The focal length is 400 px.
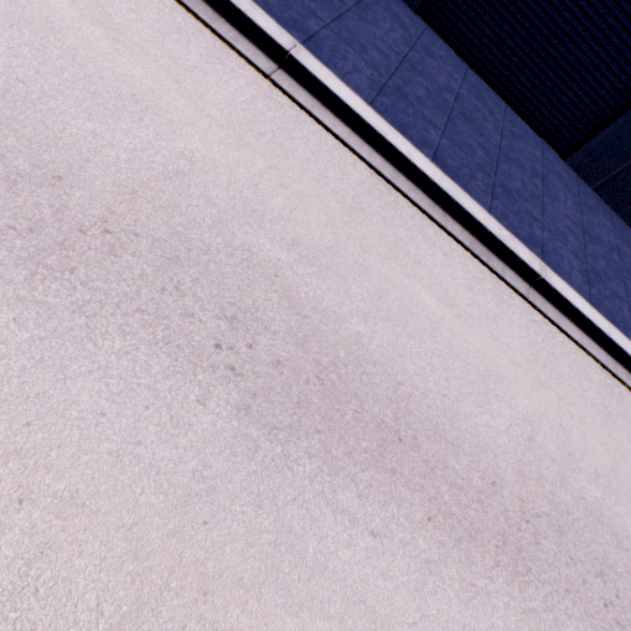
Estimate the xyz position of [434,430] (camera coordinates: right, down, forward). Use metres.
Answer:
(1.24, 1.21, 4.08)

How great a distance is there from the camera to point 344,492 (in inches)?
127

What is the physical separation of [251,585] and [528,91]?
1155 centimetres

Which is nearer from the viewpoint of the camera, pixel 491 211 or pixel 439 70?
pixel 491 211

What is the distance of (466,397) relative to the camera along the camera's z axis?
459 cm

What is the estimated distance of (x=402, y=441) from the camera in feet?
12.4

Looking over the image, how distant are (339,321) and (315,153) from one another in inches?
97.1

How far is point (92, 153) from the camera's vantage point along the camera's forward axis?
3.54 meters

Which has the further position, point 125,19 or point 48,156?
point 125,19

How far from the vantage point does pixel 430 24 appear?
31.7 ft

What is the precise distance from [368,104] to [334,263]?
9.93 feet

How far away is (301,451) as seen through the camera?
3204 mm

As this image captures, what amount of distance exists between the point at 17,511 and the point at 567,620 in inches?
193

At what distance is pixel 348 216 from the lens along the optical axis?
503 centimetres

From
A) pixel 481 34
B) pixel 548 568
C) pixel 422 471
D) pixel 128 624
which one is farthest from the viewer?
pixel 481 34

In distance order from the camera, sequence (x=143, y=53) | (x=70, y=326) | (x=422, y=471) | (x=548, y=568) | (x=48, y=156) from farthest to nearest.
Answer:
1. (x=143, y=53)
2. (x=548, y=568)
3. (x=422, y=471)
4. (x=48, y=156)
5. (x=70, y=326)

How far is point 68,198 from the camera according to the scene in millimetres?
3217

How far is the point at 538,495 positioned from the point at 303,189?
4.47 meters

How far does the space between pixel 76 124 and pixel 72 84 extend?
0.49 m

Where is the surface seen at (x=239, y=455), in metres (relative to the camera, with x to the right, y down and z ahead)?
(-0.57, 1.07, 2.93)

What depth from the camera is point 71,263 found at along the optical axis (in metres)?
2.98

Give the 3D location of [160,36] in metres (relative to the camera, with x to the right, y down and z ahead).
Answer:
(-1.78, -3.18, 4.76)

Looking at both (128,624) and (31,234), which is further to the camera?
(31,234)
